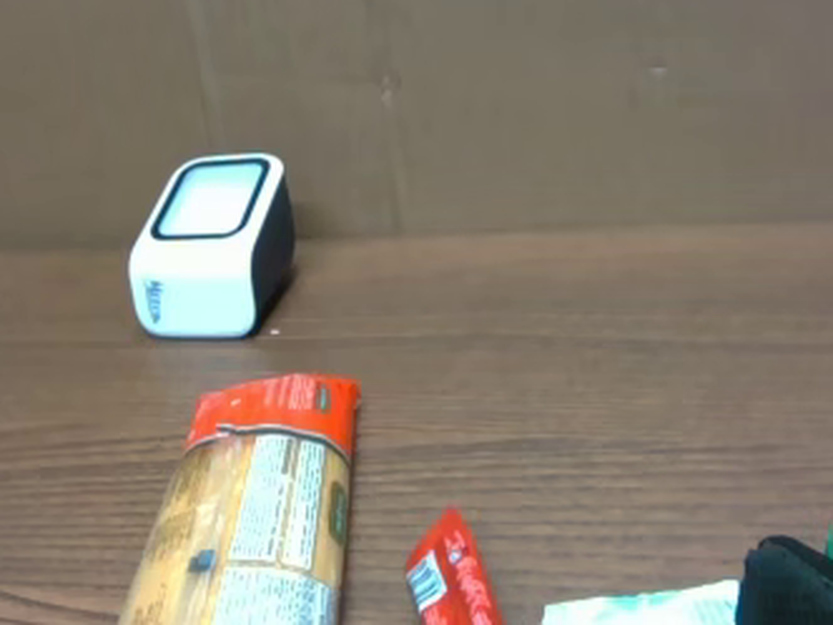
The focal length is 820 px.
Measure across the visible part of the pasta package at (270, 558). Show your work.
True span ≈ 8.0 cm
Edges: (147, 546), (342, 566)
Span in the image = √((342 - 147)² + (566 - 546)²) = 196 px
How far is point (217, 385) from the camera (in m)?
0.493
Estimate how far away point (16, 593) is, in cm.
35.9
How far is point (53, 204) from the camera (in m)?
0.748
